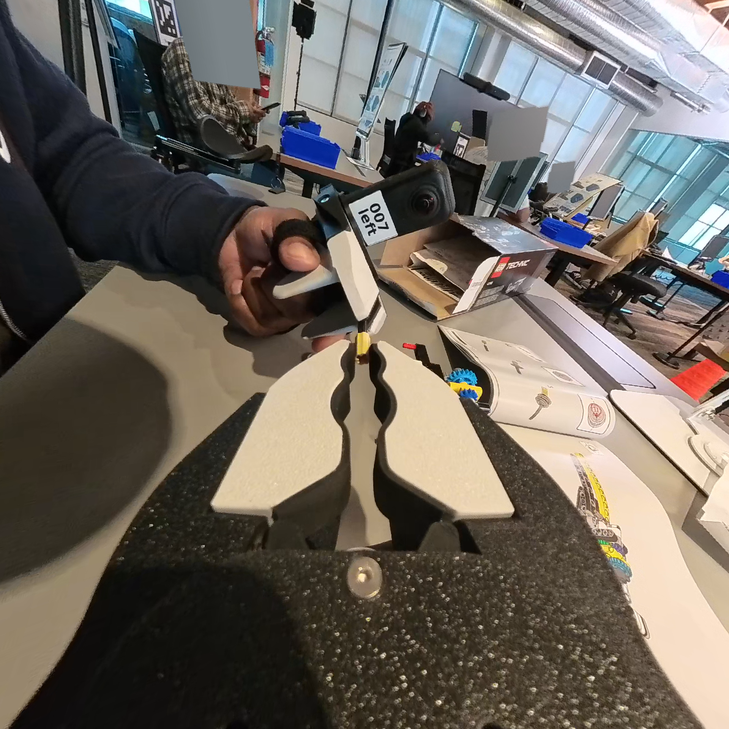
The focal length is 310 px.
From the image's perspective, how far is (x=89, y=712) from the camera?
1.46 inches

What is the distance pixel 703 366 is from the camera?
2.415 m

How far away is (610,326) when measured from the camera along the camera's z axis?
3.513m

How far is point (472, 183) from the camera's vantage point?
6.648 ft

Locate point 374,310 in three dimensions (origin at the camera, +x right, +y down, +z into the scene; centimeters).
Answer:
(0.6, -2.9, 16.6)

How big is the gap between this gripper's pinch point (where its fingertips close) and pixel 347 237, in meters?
0.067

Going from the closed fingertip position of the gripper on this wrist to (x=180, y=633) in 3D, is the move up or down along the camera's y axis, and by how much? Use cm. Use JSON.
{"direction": "down", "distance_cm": 4.7}

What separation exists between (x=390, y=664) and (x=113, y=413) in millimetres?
211

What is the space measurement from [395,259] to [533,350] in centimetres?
24.9

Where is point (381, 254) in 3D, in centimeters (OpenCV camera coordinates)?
(2.9, -18.9, 52.4)

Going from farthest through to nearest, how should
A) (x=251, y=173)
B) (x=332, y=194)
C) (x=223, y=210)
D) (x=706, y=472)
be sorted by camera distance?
(x=251, y=173) > (x=706, y=472) > (x=223, y=210) > (x=332, y=194)

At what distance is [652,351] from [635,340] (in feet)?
0.607

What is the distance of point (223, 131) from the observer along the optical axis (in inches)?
20.13

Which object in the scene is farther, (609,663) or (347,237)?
(347,237)

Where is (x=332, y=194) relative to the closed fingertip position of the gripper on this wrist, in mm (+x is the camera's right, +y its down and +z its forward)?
(-19, -98, 47)

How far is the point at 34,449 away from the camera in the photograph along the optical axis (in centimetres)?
15.7

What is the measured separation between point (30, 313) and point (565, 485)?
16.37 inches

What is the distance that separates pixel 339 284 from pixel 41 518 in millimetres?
200

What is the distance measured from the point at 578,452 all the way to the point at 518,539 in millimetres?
254

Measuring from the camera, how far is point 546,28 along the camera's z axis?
4.935m

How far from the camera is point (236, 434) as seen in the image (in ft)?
0.263

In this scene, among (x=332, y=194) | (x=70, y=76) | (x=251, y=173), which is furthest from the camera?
(x=251, y=173)

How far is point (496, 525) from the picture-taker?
0.062 metres

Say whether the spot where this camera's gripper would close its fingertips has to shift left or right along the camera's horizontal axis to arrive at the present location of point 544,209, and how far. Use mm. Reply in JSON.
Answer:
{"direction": "right", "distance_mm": 1492}

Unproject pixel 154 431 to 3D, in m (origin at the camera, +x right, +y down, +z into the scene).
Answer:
(-0.126, 0.040, 0.183)

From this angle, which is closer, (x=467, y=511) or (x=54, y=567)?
(x=467, y=511)

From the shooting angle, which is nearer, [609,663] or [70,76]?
[609,663]
